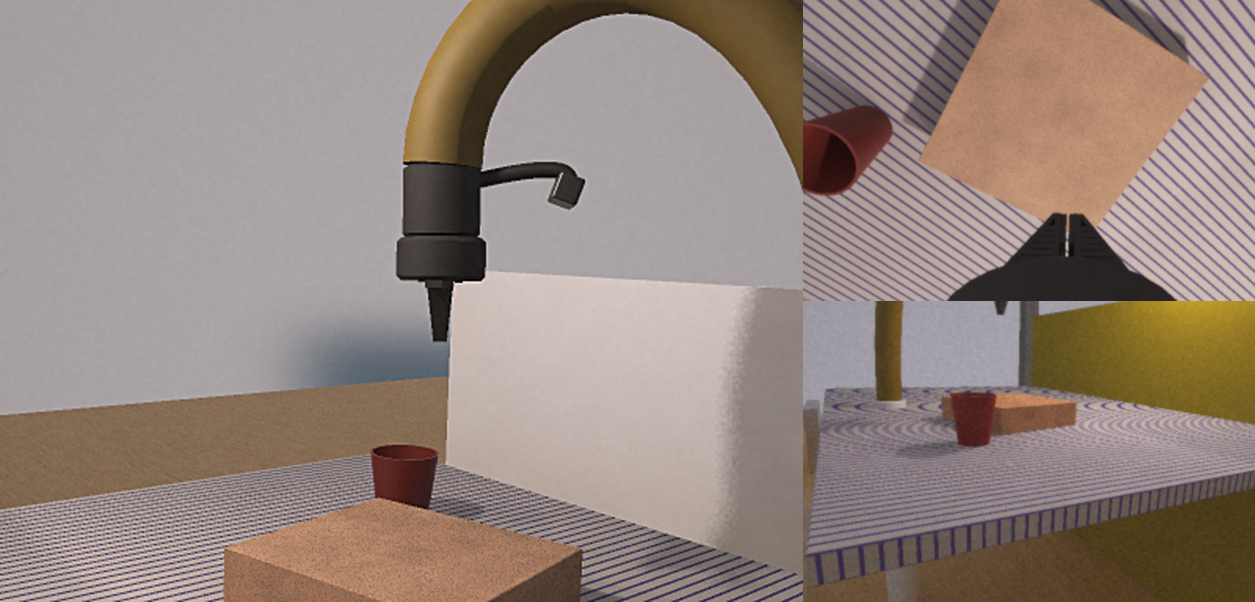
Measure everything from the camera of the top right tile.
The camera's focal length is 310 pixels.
**Question:** Where's the box relative to the claw, left or right?
**Answer:** left

**Question:** What distance along the pointing axis separates the jaws from the box? Give it in centimetres.
**Answer:** 18.8 cm

**Question:** What's the horizontal offset of the cup from the tool tip in this view? Give it in centimetres.
**Answer:** left 27.5 cm

**Question:** In the direction the gripper is pointing, how far off is the cup? Give it in centimetres.
**Answer:** 19.0 cm

